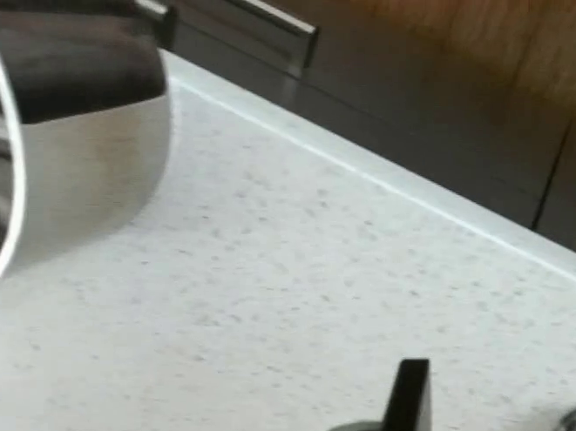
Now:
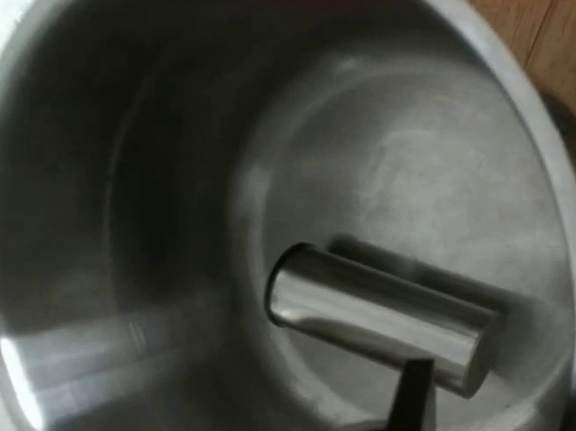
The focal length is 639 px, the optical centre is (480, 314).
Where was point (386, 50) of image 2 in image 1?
out of view
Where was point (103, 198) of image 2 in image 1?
out of view
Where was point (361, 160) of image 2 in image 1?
out of view
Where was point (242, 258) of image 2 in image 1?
out of view
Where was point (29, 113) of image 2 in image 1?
out of view
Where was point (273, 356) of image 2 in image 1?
out of view
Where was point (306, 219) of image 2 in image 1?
out of view
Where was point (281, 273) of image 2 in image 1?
out of view
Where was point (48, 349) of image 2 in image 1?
out of view
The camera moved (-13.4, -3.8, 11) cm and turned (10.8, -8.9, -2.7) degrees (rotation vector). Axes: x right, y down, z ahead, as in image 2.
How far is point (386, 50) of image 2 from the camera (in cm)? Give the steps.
In image 1: out of view, so can't triangulate
Depth ≈ 22.0 cm
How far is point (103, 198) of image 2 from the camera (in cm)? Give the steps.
In image 1: out of view, so can't triangulate
Depth ≈ 20.0 cm
